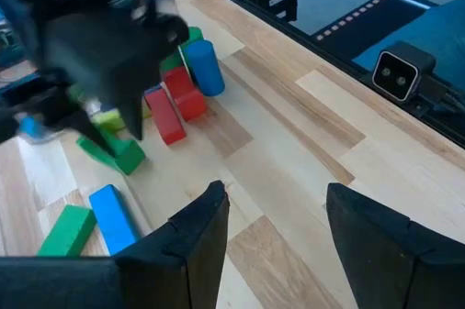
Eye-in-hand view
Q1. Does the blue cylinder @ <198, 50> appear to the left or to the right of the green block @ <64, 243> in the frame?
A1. right

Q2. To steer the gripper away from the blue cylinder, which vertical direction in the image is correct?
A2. down

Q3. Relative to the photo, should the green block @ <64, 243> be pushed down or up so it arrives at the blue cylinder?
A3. up

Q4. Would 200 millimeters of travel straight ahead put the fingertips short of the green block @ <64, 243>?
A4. no

